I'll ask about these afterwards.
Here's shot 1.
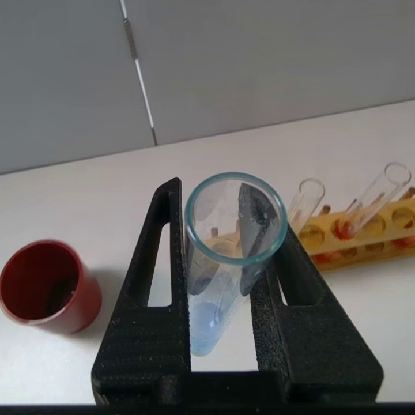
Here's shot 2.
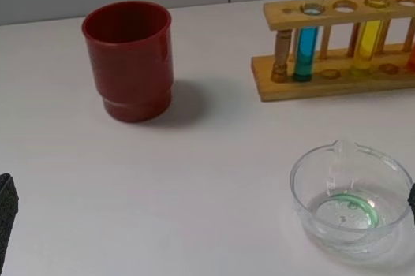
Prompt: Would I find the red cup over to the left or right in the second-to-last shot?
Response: Left.

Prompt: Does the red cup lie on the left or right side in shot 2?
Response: Left.

